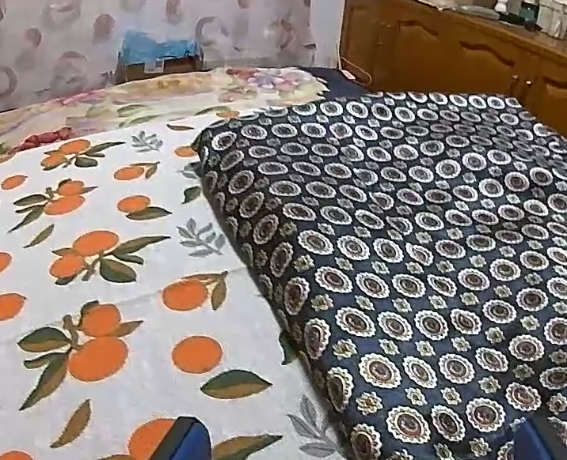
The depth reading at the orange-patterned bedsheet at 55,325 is 202 mm.
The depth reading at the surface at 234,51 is 1973 mm.
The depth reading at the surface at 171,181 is 307 mm.
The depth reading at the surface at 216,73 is 1331 mm.
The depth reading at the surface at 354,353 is 170 mm.
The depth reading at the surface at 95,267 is 236 mm.
